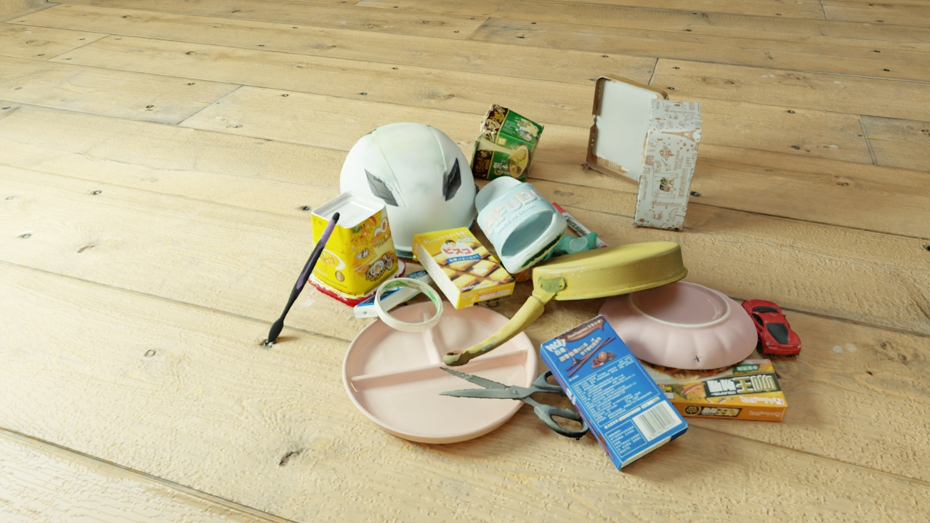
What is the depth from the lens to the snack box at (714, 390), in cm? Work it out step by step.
Edges: (641, 362), (786, 408)
Real span across the view ≈ 17.5 cm
Apparent span = √((786 − 641)² + (408 − 362)²) = 152 px
Focal length ≈ 670 px
Distance from the camera = focal length × real span ÷ apparent span = 670 × 17.5 ÷ 152 = 77.1 cm
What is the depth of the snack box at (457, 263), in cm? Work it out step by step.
Edges: (414, 235), (512, 293)
Real span across the view ≈ 15.5 cm
Apparent span = √((512 − 414)² + (293 − 235)²) = 114 px
Distance from the camera = focal length × real span ÷ apparent span = 670 × 15.5 ÷ 114 = 91.1 cm
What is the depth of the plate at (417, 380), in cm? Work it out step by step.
Edges: (341, 373), (537, 373)
Real span across the view ≈ 23.3 cm
Apparent span = 537 − 341 = 196 px
Distance from the camera = focal length × real span ÷ apparent span = 670 × 23.3 ÷ 196 = 79.6 cm
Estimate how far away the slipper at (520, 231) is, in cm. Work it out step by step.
Edges: (495, 179), (544, 259)
Real span across the view ≈ 13.3 cm
Apparent span = √((544 − 495)² + (259 − 179)²) = 94 px
Distance from the camera = focal length × real span ÷ apparent span = 670 × 13.3 ÷ 94 = 94.8 cm
